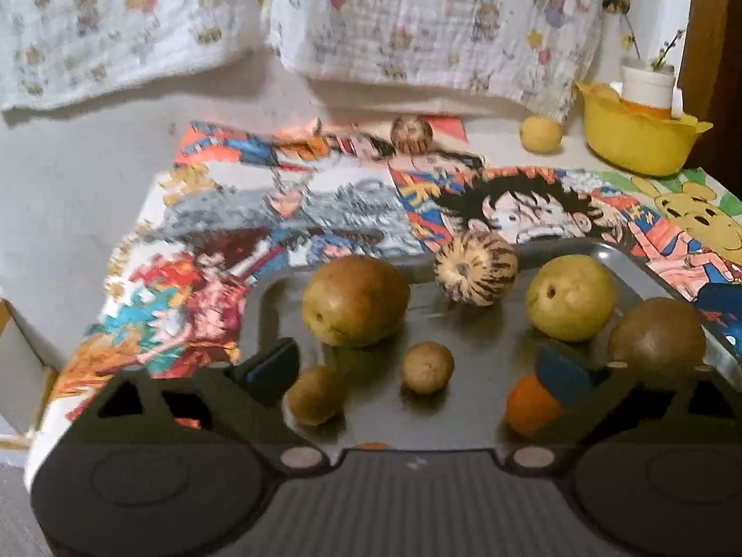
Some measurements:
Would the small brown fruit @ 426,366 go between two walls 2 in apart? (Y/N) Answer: Y
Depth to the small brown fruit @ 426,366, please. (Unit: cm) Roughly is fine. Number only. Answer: 19
